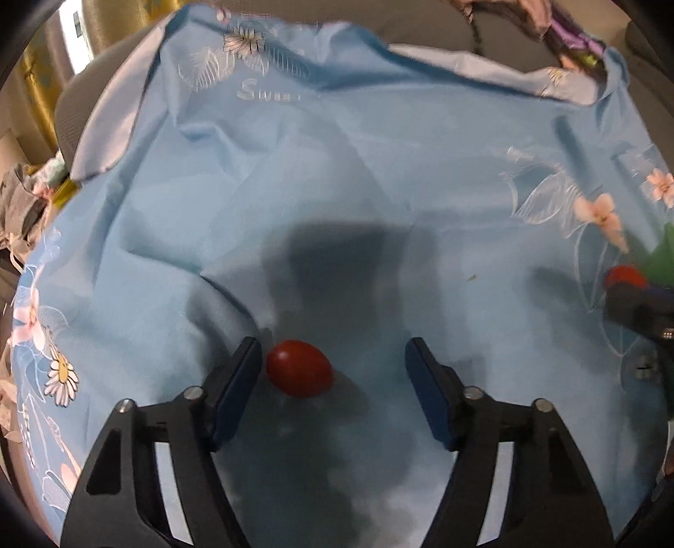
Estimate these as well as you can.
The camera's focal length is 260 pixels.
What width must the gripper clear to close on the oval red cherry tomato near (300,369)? roughly 3 cm
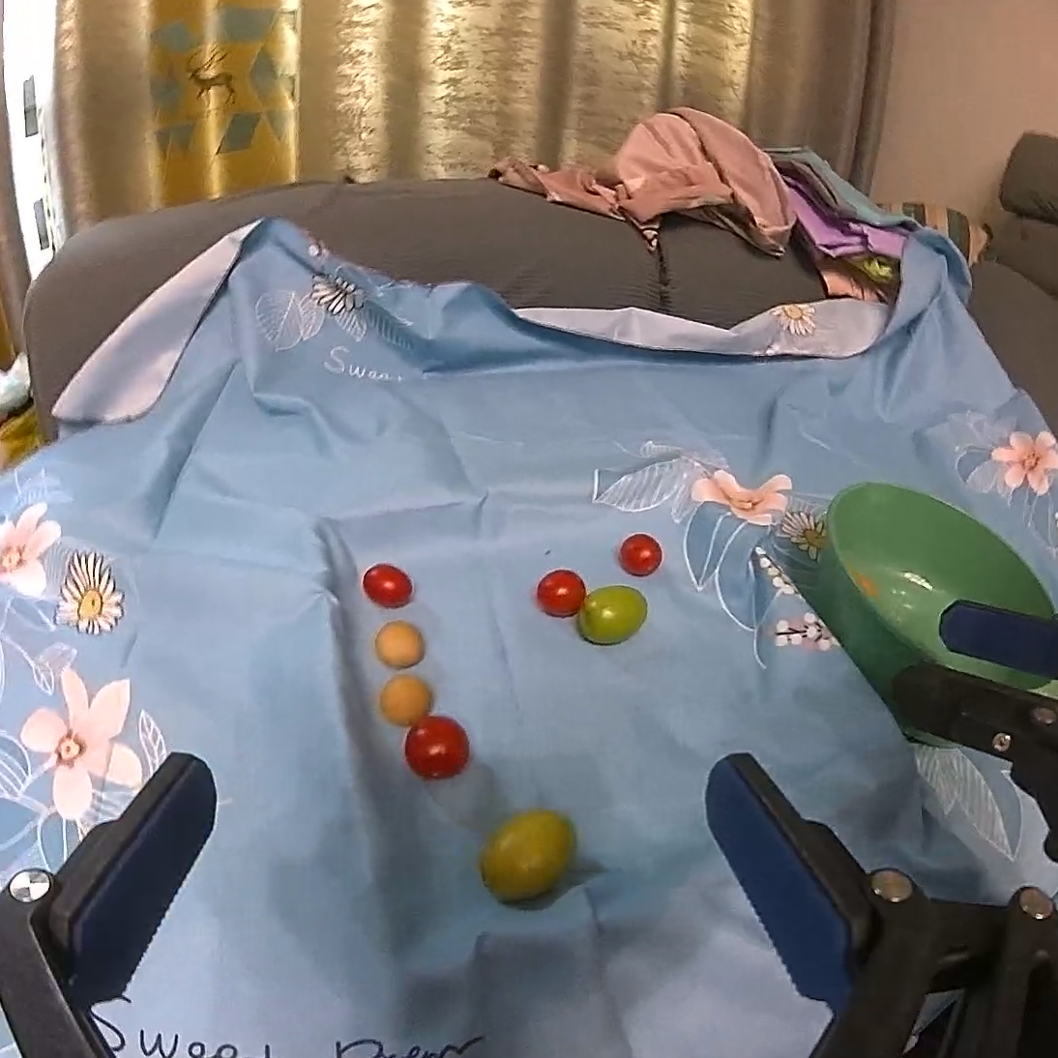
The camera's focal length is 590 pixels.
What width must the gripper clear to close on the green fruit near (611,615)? roughly 4 cm
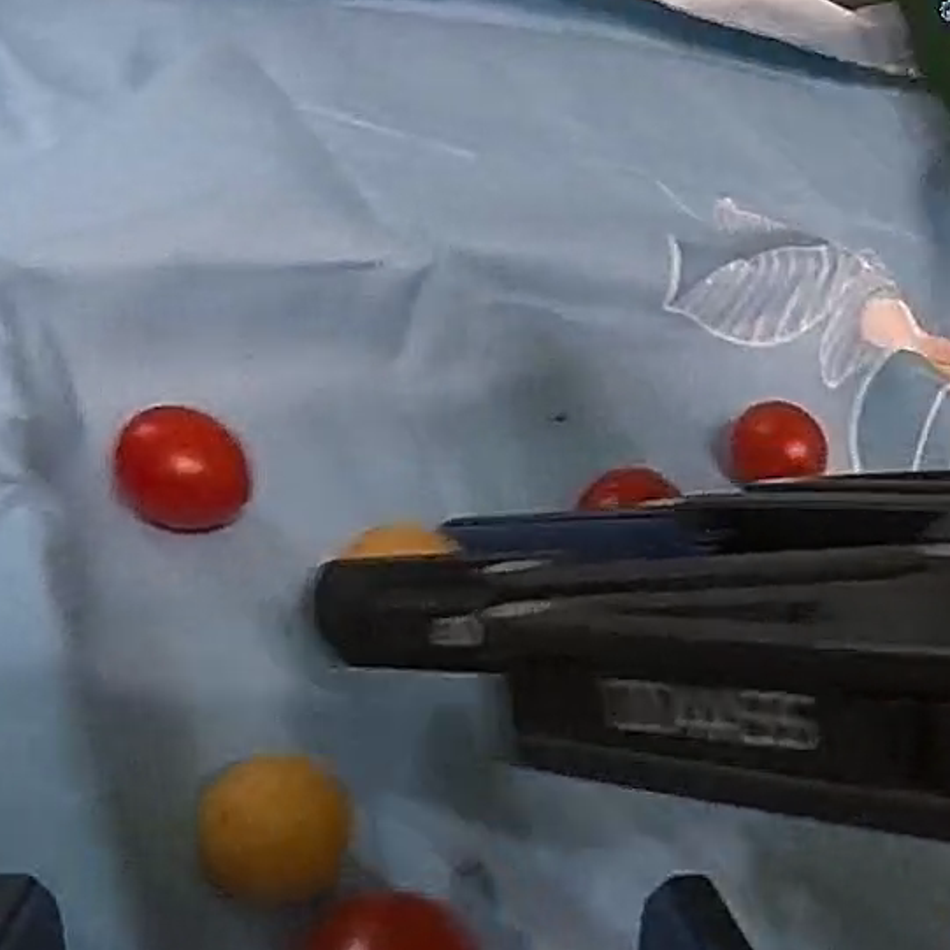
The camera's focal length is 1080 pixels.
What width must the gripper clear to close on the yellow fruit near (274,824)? roughly 3 cm
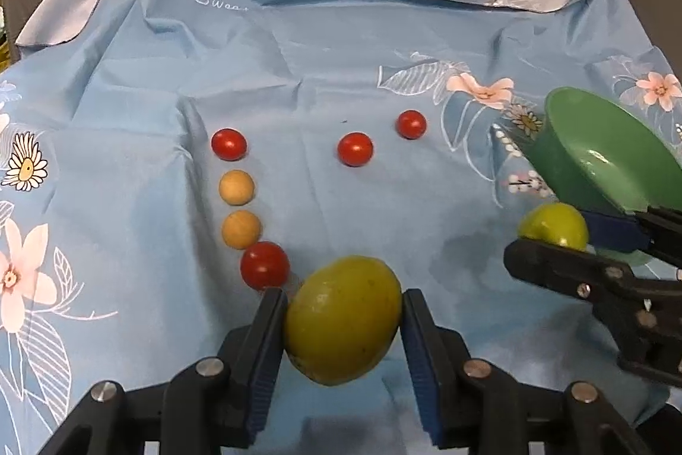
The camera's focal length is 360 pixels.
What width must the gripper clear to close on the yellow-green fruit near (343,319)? roughly 3 cm
